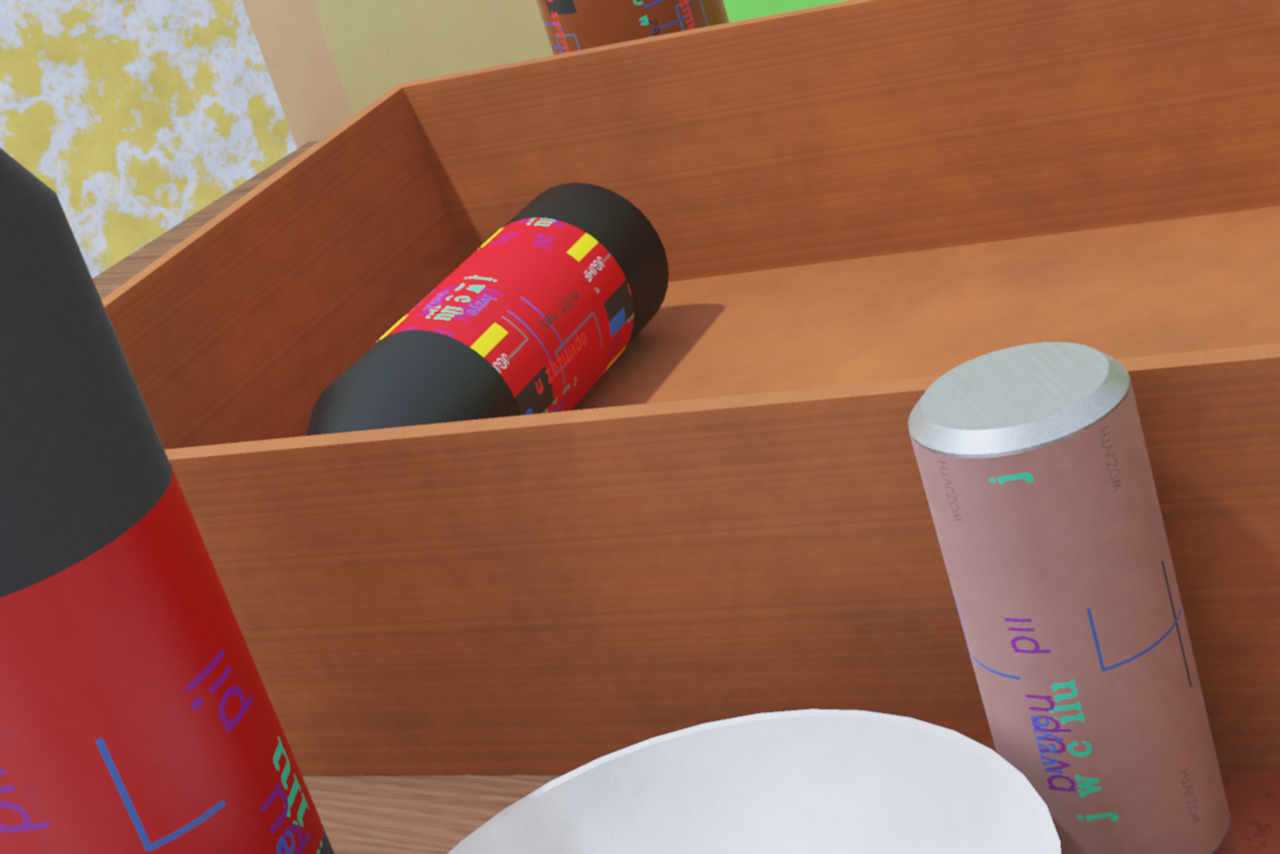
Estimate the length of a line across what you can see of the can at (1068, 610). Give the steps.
Actual size ≈ 5.2 cm
Endpoints: (965, 634), (1177, 585)
Size in pixels = √((1177 − 965)² + (634 − 585)²) = 218 px
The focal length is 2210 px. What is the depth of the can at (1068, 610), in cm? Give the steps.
Distance = focal length × actual size ÷ size in pixels = 2210 × 5.2 ÷ 218 = 52.7 cm
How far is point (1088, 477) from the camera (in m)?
0.505
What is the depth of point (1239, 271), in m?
0.873
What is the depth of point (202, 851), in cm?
57.2
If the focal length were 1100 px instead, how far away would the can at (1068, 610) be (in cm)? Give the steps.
Distance = focal length × actual size ÷ size in pixels = 1100 × 5.2 ÷ 218 = 26.2 cm
